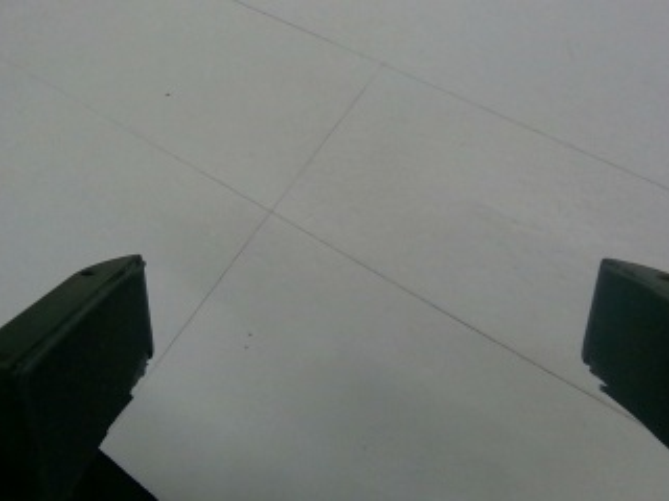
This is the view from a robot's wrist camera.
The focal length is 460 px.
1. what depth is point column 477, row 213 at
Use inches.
7.4 inches.
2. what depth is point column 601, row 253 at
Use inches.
7.1 inches.
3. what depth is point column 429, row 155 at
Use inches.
7.9 inches.
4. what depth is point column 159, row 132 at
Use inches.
8.3 inches.
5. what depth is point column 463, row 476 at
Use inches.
6.0 inches.
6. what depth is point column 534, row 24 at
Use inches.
8.9 inches.
